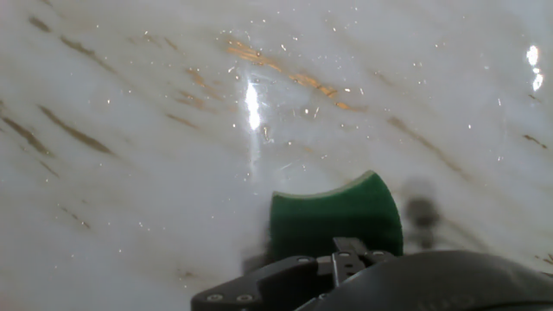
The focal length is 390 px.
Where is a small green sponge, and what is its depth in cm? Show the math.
Location: (350, 212)
Edge pixels: (271, 217), (398, 212)
Apparent size = √((398 - 271)² + (217 - 212)²) = 127 px
Physical size ≈ 9.7 cm
Depth = focal length × physical size / apparent size = 390 × 9.7 / 127 = 29.8 cm
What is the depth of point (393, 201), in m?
0.297
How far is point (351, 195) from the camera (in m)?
0.304
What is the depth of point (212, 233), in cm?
32.3
